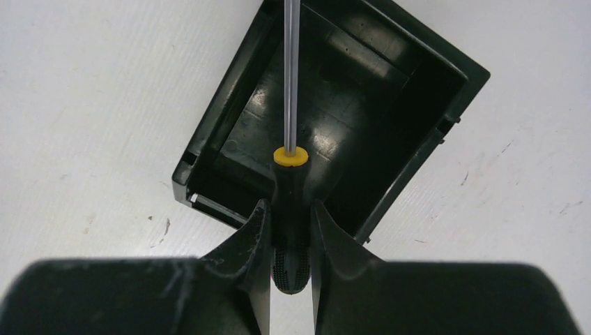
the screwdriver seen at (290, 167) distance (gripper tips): 30 mm
